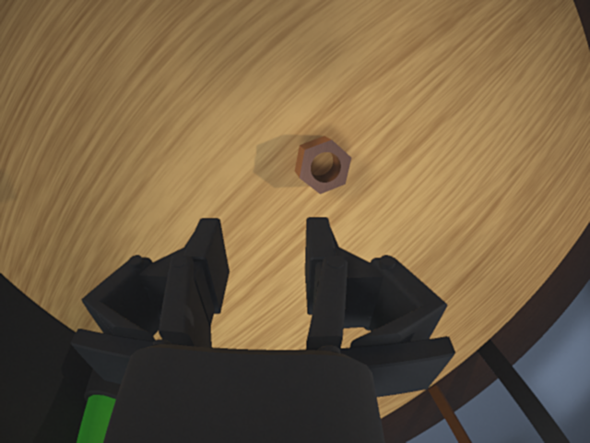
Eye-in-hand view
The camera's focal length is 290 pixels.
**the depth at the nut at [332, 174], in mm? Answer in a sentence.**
The nut at [332, 174] appears at a camera distance of 231 mm.

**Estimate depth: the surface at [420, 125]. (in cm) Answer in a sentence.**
From the viewpoint of this photo, the surface at [420, 125] is 23.8 cm away.

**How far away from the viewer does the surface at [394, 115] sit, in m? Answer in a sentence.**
The z-distance from the camera to the surface at [394, 115] is 0.229 m.

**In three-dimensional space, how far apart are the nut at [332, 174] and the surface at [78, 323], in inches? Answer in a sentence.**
Measured point to point, the nut at [332, 174] and the surface at [78, 323] are 13.1 in apart.

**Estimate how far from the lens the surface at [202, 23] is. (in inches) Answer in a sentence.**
The surface at [202, 23] appears at a camera distance of 6.7 in.

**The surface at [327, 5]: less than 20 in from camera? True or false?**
true

